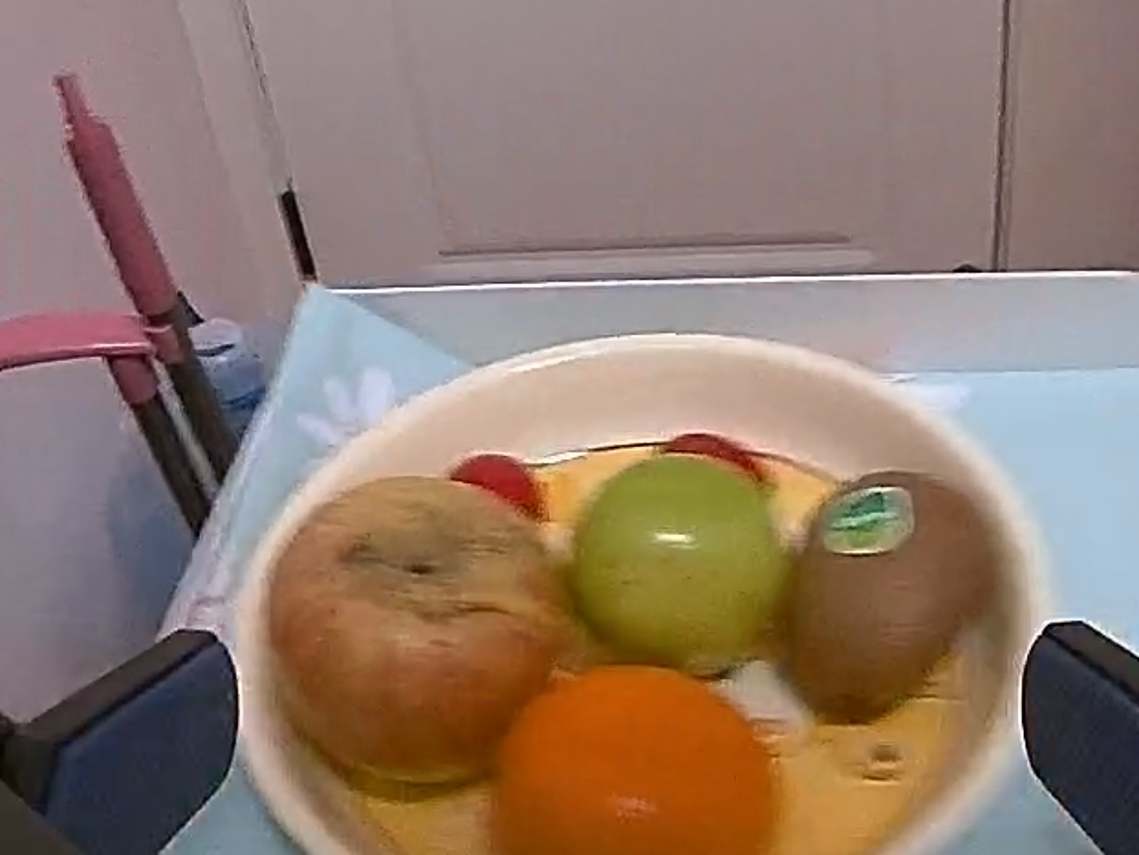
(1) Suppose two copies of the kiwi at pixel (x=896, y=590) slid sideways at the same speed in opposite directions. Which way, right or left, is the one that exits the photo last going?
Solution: Left.
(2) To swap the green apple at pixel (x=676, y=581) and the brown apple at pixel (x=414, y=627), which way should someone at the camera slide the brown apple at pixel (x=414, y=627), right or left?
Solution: Right.
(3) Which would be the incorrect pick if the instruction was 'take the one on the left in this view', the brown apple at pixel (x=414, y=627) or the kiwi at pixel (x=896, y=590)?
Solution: The kiwi.
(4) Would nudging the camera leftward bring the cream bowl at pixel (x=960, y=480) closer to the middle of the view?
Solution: No.
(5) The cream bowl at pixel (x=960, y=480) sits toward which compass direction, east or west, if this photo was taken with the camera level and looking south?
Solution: West.
